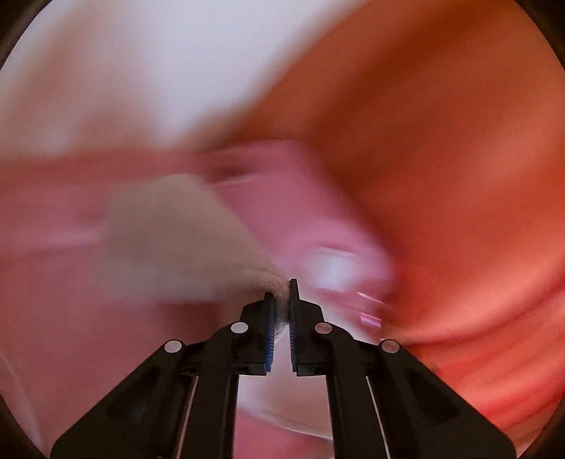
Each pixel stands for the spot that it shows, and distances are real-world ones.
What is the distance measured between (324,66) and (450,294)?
1.056 ft

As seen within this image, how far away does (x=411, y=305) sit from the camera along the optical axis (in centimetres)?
25.2

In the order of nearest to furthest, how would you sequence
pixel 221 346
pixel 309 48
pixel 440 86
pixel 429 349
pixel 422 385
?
pixel 422 385 < pixel 221 346 < pixel 440 86 < pixel 309 48 < pixel 429 349

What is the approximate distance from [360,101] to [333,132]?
5.1cm

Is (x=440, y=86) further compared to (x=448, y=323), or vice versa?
(x=448, y=323)

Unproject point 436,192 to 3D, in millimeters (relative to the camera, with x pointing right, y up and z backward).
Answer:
(163, 41, -187)

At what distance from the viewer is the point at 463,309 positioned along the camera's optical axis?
203mm

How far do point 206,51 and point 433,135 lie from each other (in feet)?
0.80

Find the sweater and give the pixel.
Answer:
[184, 236]

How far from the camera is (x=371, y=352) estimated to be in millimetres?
63

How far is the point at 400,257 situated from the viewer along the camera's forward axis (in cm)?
24.2

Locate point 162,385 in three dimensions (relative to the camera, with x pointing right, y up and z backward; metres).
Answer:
(-0.035, -0.044, -0.044)

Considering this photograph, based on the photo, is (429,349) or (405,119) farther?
(429,349)

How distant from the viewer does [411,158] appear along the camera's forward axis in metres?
0.20

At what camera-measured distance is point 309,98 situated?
22.9 cm

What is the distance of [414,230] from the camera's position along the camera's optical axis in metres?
0.22

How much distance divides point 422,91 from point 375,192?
134 mm

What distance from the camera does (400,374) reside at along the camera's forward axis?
4.7 centimetres
